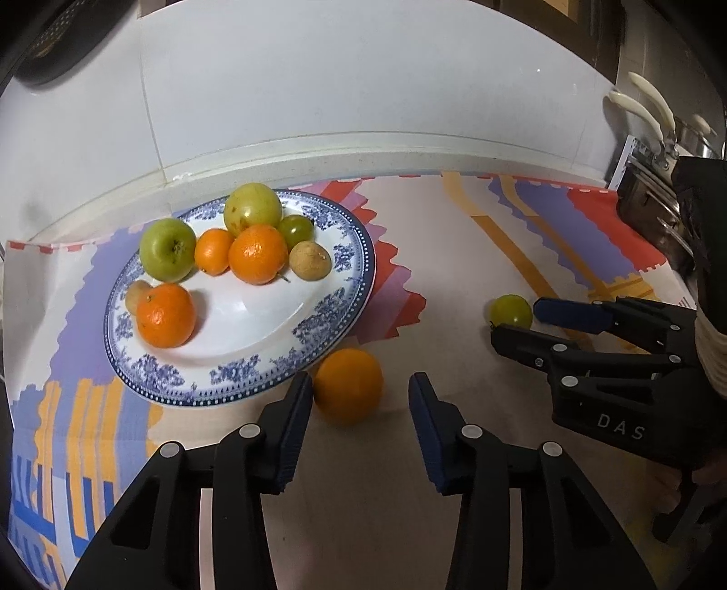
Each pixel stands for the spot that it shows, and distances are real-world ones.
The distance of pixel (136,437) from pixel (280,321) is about 12 centimeters.
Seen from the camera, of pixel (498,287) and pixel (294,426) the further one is pixel (498,287).
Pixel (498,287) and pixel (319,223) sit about 15 centimeters from each other.
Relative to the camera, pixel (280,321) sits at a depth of 16 centimeters.
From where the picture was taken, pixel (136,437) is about 11 centimeters away.
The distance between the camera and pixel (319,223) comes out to 22 centimeters.
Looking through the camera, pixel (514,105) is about 24 centimeters away.
